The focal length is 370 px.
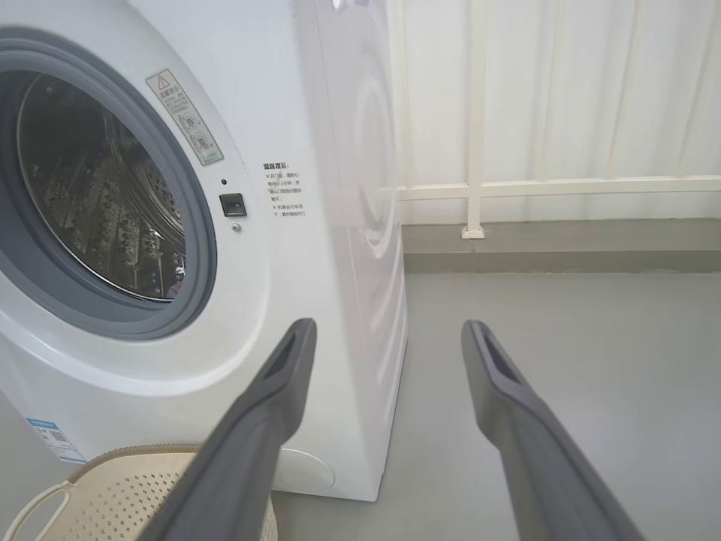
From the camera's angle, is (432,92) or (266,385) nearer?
(266,385)

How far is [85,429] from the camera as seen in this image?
580mm

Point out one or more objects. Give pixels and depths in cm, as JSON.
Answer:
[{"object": "white railing", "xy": [573, 185], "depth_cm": 114.0}, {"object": "low grey ledge", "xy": [611, 251], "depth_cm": 105.7}]

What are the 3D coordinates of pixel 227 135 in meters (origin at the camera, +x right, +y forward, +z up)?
(-0.117, 0.336, 0.117)

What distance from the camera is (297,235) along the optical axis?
13.55 inches

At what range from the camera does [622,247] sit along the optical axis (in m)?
1.065

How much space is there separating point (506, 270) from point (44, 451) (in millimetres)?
1238

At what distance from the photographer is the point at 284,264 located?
361mm

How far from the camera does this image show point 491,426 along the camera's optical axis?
8.4cm

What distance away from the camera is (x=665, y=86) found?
40.35 inches

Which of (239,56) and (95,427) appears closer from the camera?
(239,56)

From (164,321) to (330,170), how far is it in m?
0.286

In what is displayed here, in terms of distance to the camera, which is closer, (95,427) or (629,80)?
(95,427)

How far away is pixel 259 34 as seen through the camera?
28.0 centimetres

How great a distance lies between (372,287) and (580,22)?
106.3 cm

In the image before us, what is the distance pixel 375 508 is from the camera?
0.532 metres

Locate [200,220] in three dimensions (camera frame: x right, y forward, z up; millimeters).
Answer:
(-161, 380, 49)

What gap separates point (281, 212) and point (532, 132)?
43.29 inches
